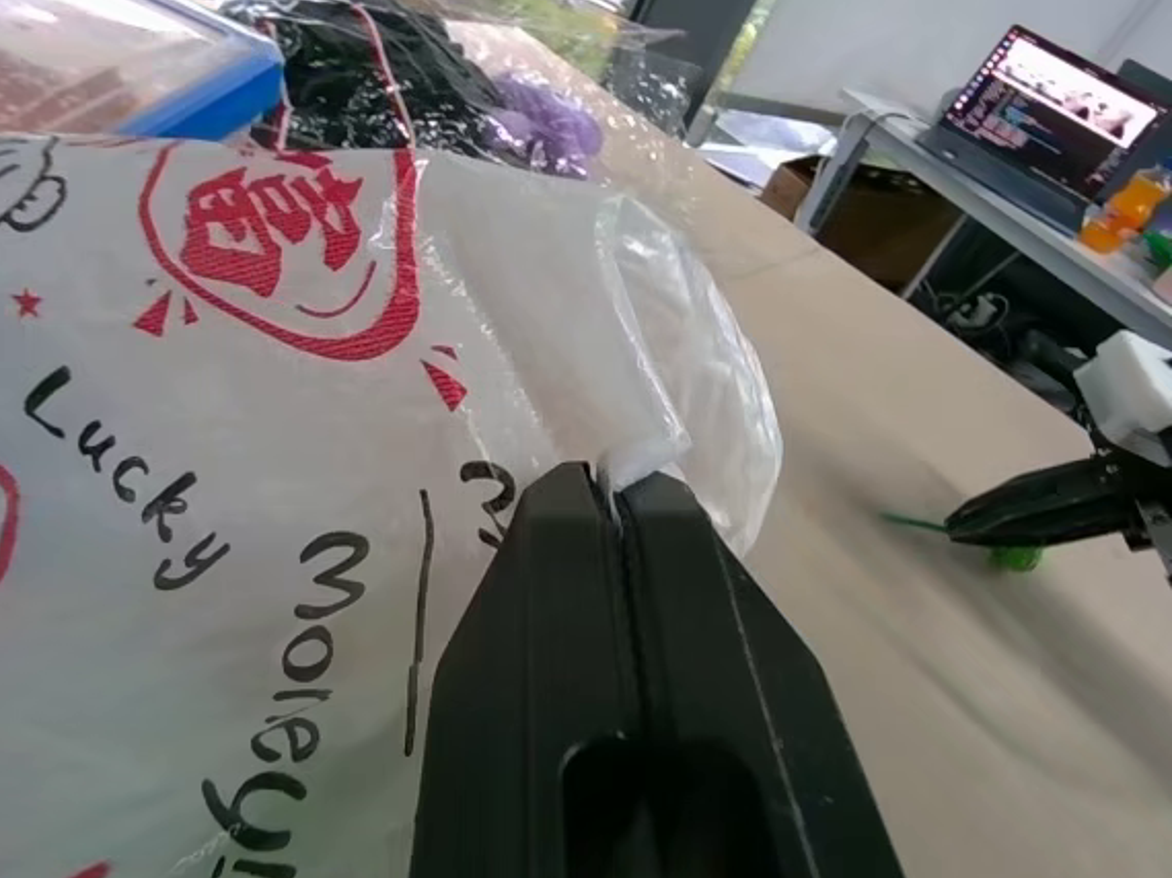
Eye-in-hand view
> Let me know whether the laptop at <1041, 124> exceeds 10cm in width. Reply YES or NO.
YES
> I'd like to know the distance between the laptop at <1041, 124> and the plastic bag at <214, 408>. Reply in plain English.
Close to 149.5cm.
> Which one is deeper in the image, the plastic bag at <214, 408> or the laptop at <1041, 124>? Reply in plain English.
the laptop
